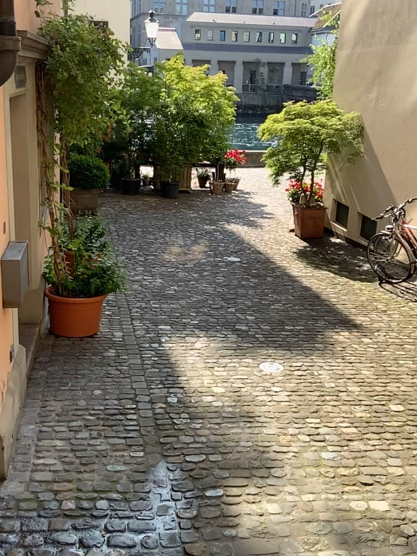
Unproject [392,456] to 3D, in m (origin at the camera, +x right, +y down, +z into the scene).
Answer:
(1.07, 1.04, 3.86)

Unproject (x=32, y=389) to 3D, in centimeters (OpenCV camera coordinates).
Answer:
(-120, 76, 441)

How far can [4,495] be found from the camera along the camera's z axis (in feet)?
10.6

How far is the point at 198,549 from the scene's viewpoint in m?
2.96

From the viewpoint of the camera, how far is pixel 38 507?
3.17m

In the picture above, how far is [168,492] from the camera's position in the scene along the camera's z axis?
11.0 feet

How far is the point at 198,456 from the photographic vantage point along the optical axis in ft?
12.3

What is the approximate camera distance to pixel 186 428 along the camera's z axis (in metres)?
4.03

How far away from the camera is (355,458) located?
3.80 m

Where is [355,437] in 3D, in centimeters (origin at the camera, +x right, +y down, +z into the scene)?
(90, 98, 405)

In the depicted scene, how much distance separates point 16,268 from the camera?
385cm

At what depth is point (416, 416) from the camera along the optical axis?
4.37 meters
